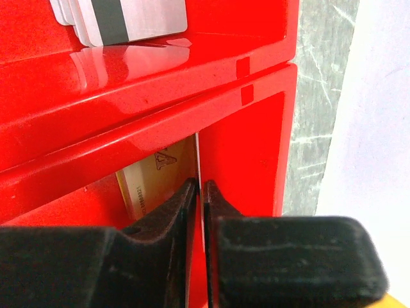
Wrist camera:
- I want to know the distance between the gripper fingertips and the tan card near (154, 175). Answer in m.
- 0.032 metres.
